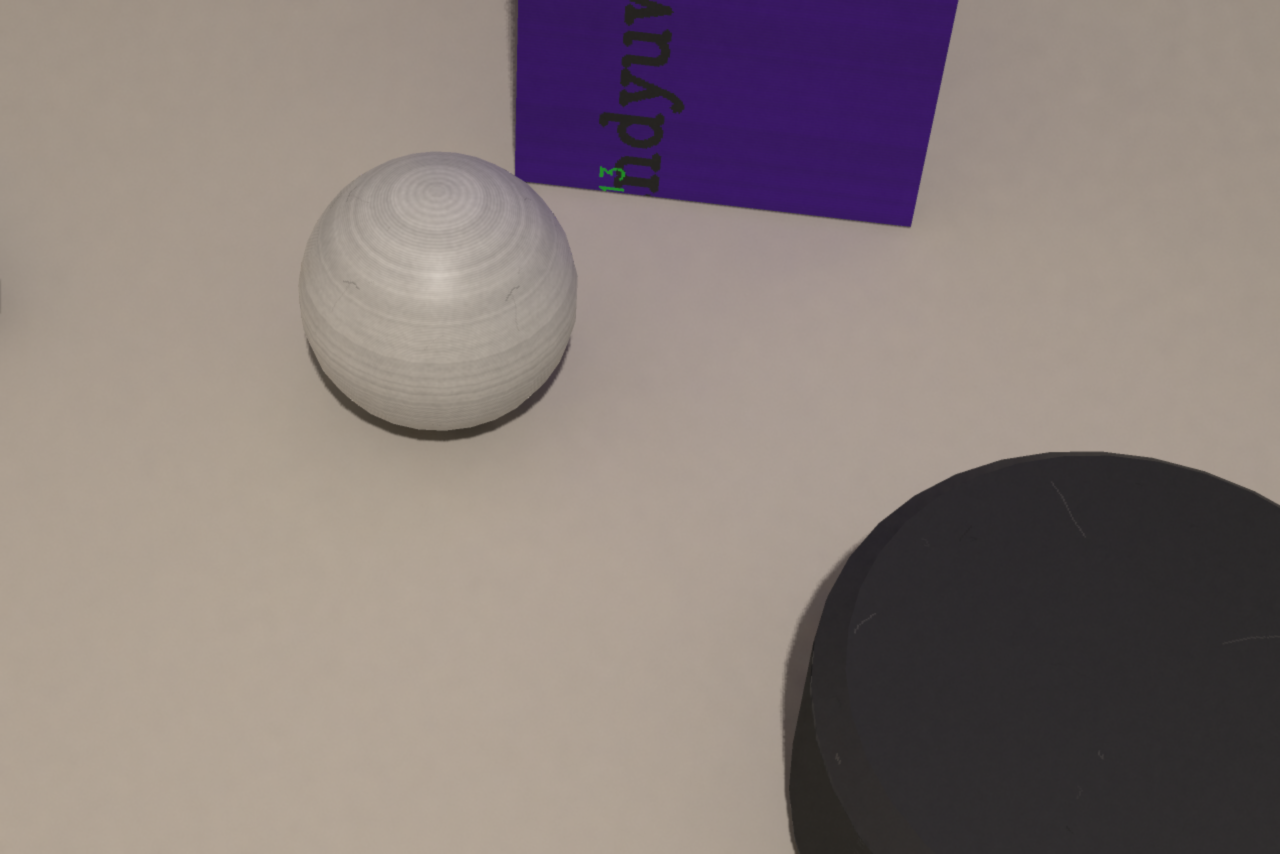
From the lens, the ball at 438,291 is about 32.7 cm away.
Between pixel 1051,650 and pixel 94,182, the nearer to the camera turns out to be pixel 1051,650.
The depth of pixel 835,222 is 39.4 cm.
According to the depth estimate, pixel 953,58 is 42.3 cm from the camera.
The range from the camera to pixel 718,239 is 38.9 cm.
